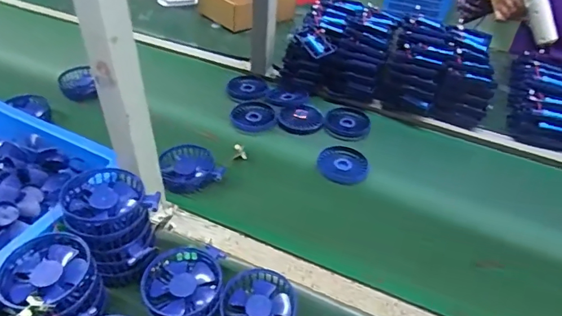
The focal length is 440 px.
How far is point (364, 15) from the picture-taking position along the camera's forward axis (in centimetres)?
100.7

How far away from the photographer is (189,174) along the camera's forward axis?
2.286ft

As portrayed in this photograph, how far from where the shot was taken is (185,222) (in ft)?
2.065

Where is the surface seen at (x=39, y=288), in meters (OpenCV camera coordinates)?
(-0.252, 0.136, 0.457)

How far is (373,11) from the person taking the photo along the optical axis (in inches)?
41.12

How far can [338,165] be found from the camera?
73.3 cm

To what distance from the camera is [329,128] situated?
83.1 cm

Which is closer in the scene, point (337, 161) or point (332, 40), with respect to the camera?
point (337, 161)

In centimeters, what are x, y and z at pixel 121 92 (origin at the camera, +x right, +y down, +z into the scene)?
(-18.4, -7.5, 50.5)

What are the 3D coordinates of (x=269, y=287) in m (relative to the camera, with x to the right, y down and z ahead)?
(-0.014, 0.161, 0.546)

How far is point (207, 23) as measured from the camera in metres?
1.172

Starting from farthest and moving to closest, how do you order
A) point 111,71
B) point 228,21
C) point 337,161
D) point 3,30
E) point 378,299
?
point 3,30 → point 228,21 → point 337,161 → point 378,299 → point 111,71

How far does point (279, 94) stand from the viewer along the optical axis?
893mm

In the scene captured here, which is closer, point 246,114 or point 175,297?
point 175,297

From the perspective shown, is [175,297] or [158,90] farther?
[158,90]

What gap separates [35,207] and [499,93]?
0.899m

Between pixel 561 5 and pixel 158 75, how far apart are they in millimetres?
939

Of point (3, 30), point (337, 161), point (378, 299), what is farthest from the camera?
point (3, 30)

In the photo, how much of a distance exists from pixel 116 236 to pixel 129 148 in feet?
0.369

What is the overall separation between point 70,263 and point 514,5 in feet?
3.346

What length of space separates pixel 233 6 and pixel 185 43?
0.177 m

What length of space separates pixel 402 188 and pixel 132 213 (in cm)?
65.8

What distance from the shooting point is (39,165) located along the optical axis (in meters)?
0.616
